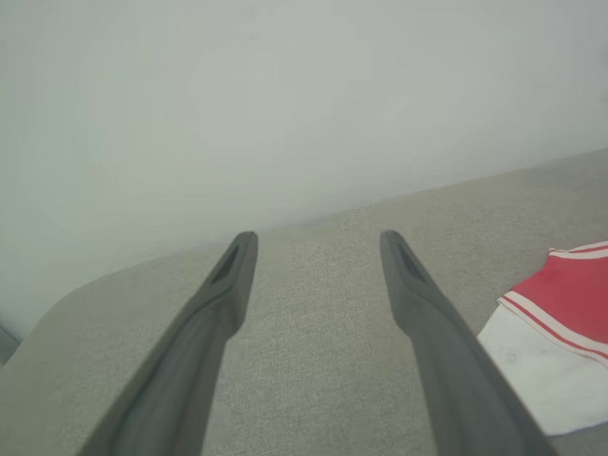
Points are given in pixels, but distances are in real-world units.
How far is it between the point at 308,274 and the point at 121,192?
438mm

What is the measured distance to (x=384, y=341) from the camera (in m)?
0.27

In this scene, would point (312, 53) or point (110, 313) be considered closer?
point (110, 313)

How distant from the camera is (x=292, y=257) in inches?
15.73

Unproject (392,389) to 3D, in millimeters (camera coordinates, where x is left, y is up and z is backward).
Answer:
(-68, -124, -234)

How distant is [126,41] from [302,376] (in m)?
0.53

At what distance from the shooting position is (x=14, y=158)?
543mm

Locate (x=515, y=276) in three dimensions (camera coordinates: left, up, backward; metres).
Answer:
(-0.208, -0.048, -0.287)

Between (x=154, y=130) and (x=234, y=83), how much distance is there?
0.532 ft

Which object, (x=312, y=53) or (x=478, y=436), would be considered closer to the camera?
(x=478, y=436)

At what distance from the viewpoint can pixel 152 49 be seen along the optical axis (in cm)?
48.2

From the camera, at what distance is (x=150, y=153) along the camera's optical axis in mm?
567

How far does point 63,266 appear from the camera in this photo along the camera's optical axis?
26.39 inches

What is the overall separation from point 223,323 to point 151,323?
0.33m

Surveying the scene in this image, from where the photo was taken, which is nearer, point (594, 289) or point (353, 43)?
point (594, 289)

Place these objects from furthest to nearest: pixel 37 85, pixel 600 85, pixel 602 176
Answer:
pixel 600 85 → pixel 37 85 → pixel 602 176

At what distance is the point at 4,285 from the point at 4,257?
8.1 centimetres

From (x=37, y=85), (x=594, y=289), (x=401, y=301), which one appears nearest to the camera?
(x=401, y=301)

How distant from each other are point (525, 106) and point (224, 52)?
0.60m

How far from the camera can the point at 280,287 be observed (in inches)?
13.99

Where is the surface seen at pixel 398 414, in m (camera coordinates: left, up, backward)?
(-0.068, -0.135, -0.219)

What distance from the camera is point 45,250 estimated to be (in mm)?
646

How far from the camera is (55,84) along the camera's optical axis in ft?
1.61
